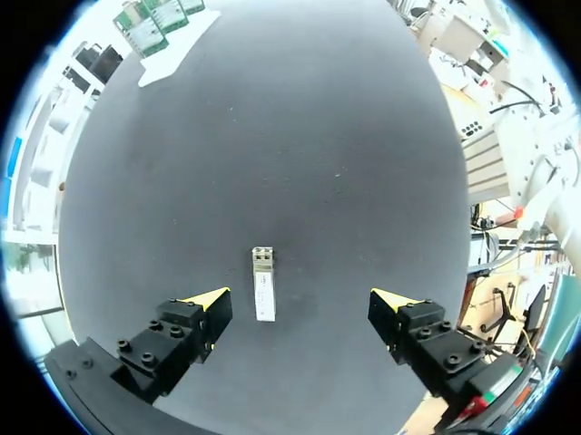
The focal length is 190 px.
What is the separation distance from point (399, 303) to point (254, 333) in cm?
10.7

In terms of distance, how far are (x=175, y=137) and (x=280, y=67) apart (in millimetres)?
132

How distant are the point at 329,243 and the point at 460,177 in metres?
0.157

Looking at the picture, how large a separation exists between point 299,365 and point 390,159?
0.615 feet

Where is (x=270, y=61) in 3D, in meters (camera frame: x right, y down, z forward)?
(-0.032, -0.182, 0.157)

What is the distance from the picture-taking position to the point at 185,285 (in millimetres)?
131

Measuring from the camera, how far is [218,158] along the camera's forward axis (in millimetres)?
144

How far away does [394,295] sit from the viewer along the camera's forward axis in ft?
0.291

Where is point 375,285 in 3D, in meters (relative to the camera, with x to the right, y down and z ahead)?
(0.057, 0.048, 0.130)

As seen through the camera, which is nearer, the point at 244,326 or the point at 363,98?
the point at 244,326

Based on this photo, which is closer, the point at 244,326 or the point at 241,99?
the point at 244,326

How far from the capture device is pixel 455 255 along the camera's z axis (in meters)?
0.132

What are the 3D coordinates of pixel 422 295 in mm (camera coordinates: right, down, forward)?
(103, 63, 128)

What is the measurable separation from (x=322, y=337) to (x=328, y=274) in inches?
2.03

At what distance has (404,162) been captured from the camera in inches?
5.58

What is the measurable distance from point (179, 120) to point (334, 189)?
17.2 centimetres

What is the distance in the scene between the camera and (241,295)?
13.1 centimetres

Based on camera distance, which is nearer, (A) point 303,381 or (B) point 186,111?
(A) point 303,381

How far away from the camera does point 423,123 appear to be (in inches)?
5.81

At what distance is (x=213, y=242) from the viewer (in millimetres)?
136

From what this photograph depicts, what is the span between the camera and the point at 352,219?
136mm
